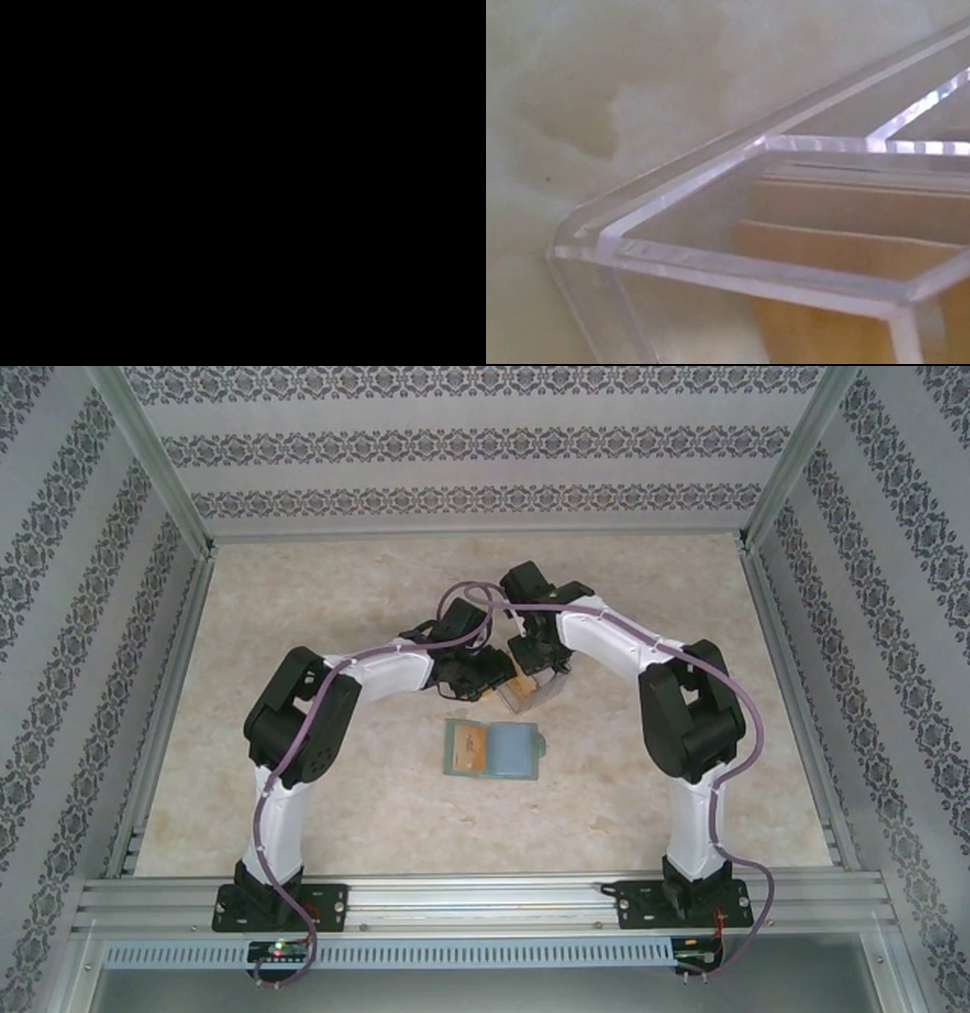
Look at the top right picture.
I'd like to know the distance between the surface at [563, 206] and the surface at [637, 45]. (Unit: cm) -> The distance is about 2.3 centimetres.
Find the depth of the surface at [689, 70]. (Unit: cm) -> Approximately 9.1 centimetres.
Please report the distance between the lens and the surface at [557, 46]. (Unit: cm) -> It's 8.1 centimetres away.
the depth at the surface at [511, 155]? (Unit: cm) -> Approximately 8.1 centimetres.
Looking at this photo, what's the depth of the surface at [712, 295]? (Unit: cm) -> Maybe 10.0 centimetres.
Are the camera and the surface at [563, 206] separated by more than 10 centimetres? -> no
